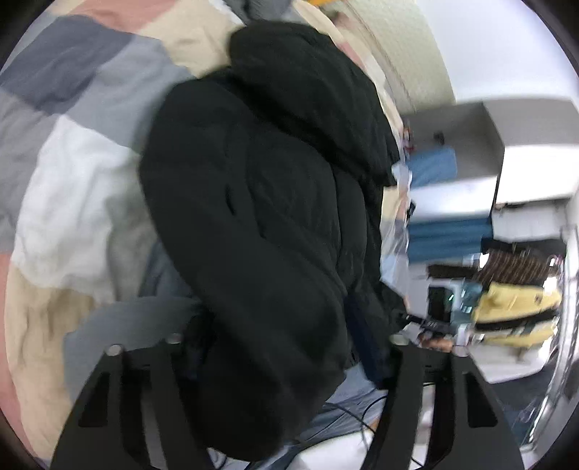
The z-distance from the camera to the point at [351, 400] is 329 mm.
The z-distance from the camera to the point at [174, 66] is 186 mm.
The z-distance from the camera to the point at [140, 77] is 155 mm.
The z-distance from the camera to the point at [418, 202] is 1652 mm.
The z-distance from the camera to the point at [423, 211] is 1787 mm.
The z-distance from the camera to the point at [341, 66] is 224 mm.
